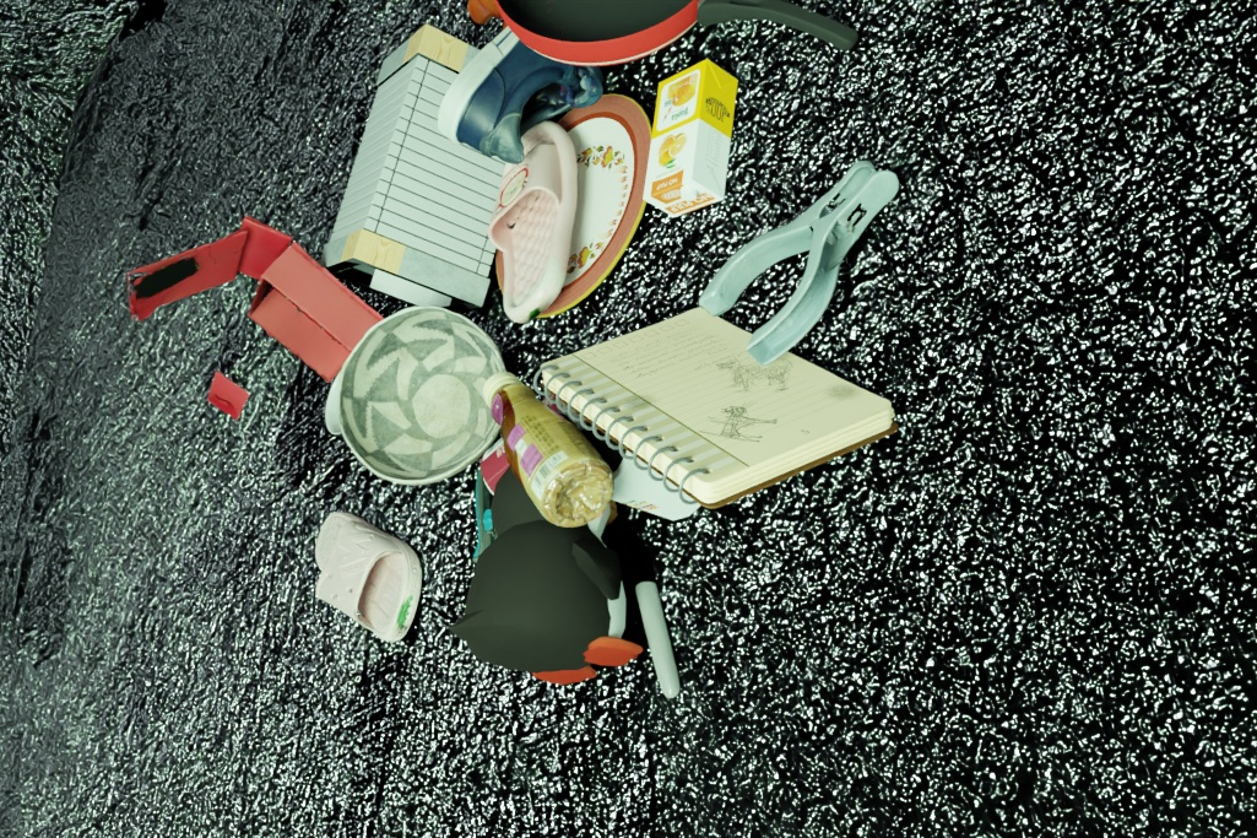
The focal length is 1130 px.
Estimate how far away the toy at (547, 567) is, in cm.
89.9
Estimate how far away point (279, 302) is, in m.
1.194
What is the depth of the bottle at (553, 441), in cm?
85.6
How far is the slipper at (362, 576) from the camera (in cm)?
120.8
